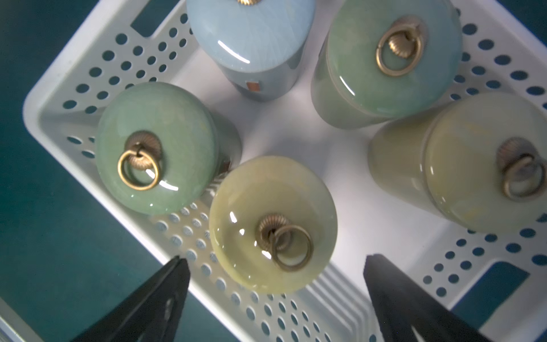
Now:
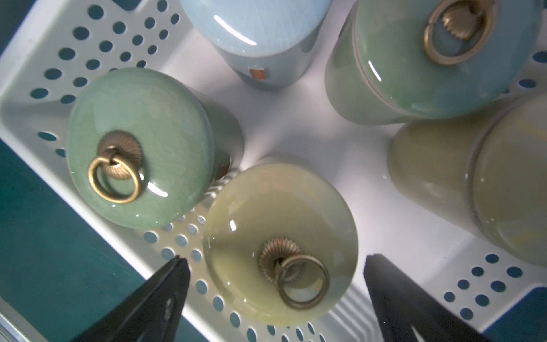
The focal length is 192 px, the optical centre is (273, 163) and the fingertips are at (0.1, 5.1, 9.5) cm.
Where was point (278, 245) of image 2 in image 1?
[272, 220]
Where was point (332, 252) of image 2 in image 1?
[315, 225]
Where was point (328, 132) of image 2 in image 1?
[315, 136]
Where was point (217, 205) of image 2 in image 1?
[219, 196]
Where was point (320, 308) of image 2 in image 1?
[306, 271]
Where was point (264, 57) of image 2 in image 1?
[258, 73]
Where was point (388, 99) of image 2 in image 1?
[357, 105]
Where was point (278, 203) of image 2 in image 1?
[271, 189]
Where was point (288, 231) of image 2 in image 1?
[279, 209]
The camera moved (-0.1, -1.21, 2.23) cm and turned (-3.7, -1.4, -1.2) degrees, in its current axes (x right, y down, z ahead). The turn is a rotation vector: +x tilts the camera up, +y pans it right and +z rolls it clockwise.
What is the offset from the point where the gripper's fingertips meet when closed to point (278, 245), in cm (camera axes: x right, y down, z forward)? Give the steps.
Match in image 1: (272, 220)
Lens distortion: small
Without the rotation = (272, 220) rotated by (3.7, 1.4, 1.2) degrees = (276, 207)
Disparity in y = 207 - 245 = -38 px
Pixels from centre = 207 - 163 = 44 px
Depth = (focal length * move down - pixels from centre * move ahead) / disparity = (192 * (-1.21) - 44 * 2.23) / (-38) = (-232.32 - 98.12) / (-38) = -330.44 / (-38) = 8.7 cm
Right of the camera ~ 0.3 cm
Down from the camera ~ 3.5 cm
Offset = (right, down, depth) - fingertips = (0.3, 3.5, 8.7) - (0.1, 5.1, 9.5) = (0.2, -1.6, -0.8) cm
Between the fingers? no
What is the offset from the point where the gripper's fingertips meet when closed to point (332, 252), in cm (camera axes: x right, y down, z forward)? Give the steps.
Match in image 1: (315, 225)
Lens distortion: small
Without the rotation = (315, 225) rotated by (3.7, 1.4, 1.2) degrees = (318, 213)
Disparity in y = 213 - 252 = -39 px
Pixels from centre = 213 - 163 = 50 px
Depth = (focal length * move down - pixels from centre * move ahead) / disparity = (192 * (-1.21) - 50 * 2.23) / (-39) = (-232.32 - 111.5) / (-39) = -343.82 / (-39) = 8.8 cm
Right of the camera ~ 2.7 cm
Down from the camera ~ 3.8 cm
Offset = (right, down, depth) - fingertips = (2.7, 3.8, 8.8) - (0.1, 5.1, 9.5) = (2.6, -1.3, -0.7) cm
Between the fingers? maybe
